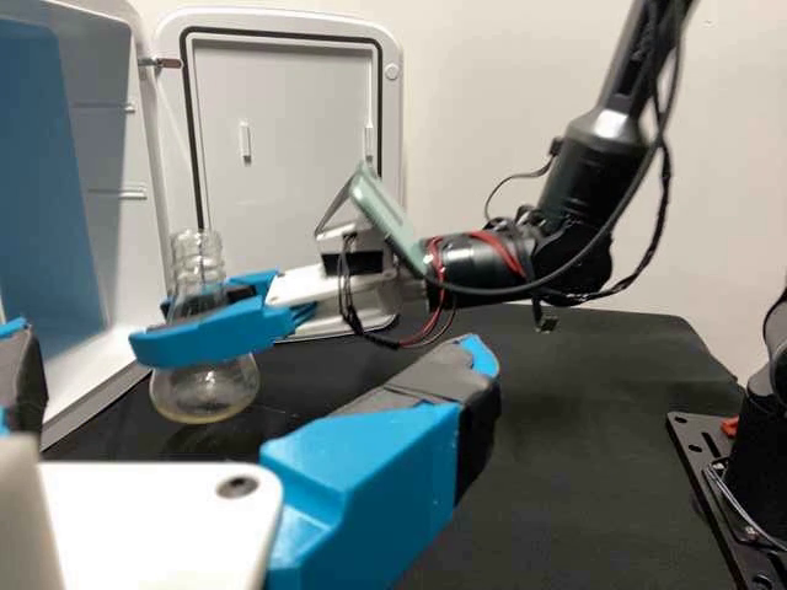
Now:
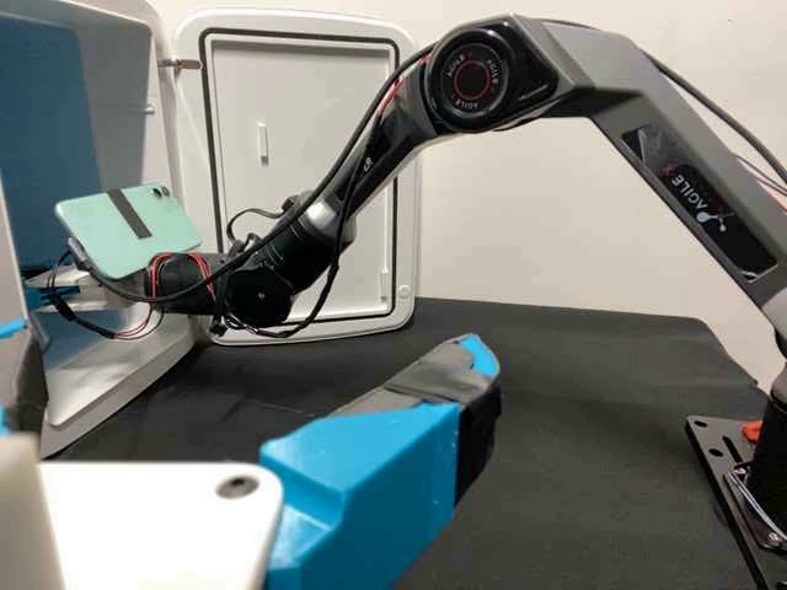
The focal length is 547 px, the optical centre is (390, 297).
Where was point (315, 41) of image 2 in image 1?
[297, 40]
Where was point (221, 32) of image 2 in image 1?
[202, 31]
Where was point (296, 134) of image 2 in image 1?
[279, 134]
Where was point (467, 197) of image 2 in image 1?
[452, 196]
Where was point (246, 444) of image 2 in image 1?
[232, 445]
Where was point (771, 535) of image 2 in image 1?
[747, 528]
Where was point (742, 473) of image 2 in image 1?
[720, 468]
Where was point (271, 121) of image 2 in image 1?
[253, 120]
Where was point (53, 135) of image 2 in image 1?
[31, 135]
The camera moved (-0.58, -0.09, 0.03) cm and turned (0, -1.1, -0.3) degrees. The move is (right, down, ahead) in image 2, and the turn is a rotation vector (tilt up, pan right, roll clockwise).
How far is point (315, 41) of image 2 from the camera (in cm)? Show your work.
In image 1: (297, 40)
Lens distortion: small
With the camera's turn undone = (297, 40) rotated by (0, 1.1, 0.3) degrees = (309, 40)
Disparity in x = 309 - 315 = -6 px, too small to triangulate
Depth by eye ≈ 57.0 cm
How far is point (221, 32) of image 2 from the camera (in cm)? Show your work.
In image 1: (202, 31)
Lens distortion: small
With the camera's turn undone = (202, 31) rotated by (0, 1.1, 0.3) degrees = (215, 32)
Disparity in x = 215 - 221 = -6 px, too small to triangulate
Depth by eye ≈ 54.4 cm
